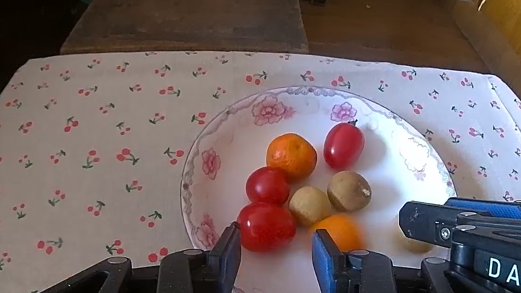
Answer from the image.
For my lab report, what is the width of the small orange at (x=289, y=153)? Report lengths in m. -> 0.03 meters.
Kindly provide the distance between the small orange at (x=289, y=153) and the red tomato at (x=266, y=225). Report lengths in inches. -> 2 inches.
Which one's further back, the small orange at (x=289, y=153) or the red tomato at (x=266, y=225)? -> The small orange.
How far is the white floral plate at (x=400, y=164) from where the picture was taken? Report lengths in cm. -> 26 centimeters.
